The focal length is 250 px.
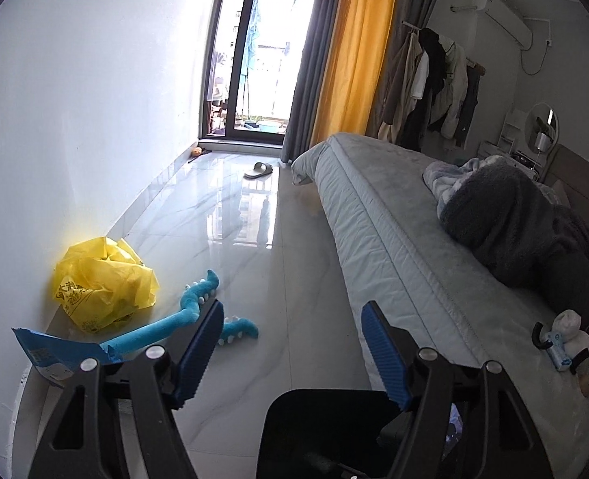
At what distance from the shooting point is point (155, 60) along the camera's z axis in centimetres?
83.0

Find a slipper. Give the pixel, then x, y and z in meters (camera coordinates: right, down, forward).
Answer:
[258,170], at (-0.244, -0.467, 1.633)

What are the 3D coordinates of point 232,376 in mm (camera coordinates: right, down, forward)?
(-160, 354, 562)

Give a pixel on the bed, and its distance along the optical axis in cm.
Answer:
(395, 234), 47.8 cm

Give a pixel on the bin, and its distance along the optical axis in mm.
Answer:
(294,417), 313 mm

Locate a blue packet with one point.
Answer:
(50,352)

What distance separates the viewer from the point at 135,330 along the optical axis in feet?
1.755

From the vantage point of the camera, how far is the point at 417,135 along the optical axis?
5.375ft

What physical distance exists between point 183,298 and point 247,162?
1312mm

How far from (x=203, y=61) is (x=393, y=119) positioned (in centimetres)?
153.6

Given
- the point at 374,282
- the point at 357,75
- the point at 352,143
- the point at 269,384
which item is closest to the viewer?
the point at 374,282

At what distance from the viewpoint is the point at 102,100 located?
0.561m

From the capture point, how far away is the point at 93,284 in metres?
0.520

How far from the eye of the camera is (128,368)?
2.31 inches

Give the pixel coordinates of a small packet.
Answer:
(562, 348)

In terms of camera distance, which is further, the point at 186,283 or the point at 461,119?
the point at 461,119

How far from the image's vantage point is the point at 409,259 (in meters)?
0.419

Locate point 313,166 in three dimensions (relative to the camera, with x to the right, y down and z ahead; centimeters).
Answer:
(9.4, -35.0, 116.5)

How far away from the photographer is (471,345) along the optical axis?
0.243 m

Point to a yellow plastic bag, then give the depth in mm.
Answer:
[103,287], 525 mm

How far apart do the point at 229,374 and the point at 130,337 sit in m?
0.281

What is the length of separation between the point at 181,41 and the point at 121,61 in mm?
671

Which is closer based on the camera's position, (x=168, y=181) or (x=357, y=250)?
(x=357, y=250)
